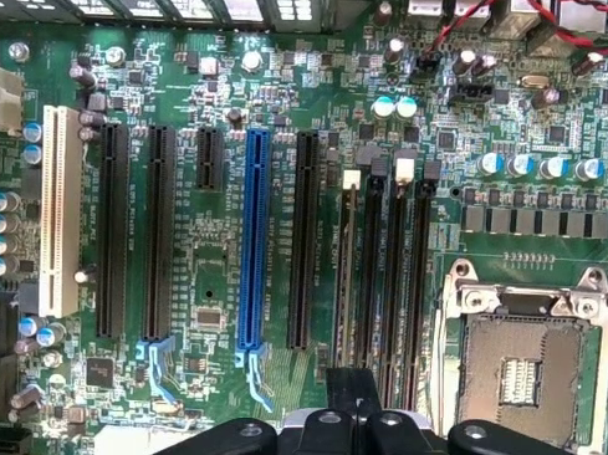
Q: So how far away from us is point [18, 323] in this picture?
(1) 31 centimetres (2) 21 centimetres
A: 2
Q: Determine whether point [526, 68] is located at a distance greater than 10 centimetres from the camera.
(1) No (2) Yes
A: 2
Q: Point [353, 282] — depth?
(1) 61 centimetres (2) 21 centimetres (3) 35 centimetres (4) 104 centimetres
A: 2
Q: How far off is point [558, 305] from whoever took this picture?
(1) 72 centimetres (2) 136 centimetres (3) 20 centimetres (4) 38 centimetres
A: 3
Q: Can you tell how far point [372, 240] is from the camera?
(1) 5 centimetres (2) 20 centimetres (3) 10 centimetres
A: 2
